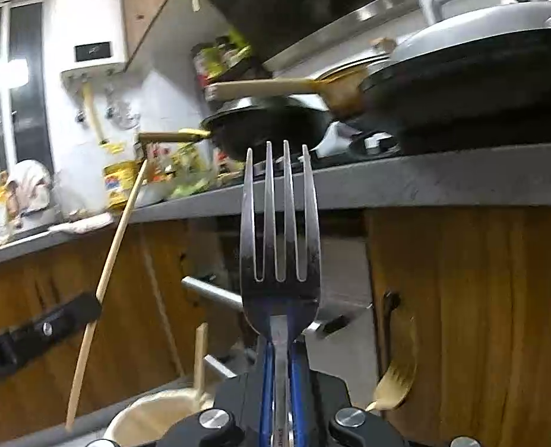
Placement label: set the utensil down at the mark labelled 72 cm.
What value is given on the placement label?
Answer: The placement label gives a value of 72 cm.
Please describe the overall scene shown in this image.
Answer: The image shows a kitchen viewed from a low angle, with wooden cabinet doors beneath a grey countertop. Dark pans and other cookware rest on the counter, and a white appliance is mounted on the wall in the background. In the foreground, an upright silver utensil appears near a cream-coloured container and a slender wooden stick.
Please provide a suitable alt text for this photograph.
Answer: A silver fork stands upright in the foreground of a kitchen with wooden cabinets.
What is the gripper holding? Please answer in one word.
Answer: Fork
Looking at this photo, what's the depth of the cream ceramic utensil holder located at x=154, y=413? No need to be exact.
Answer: 24 centimeters
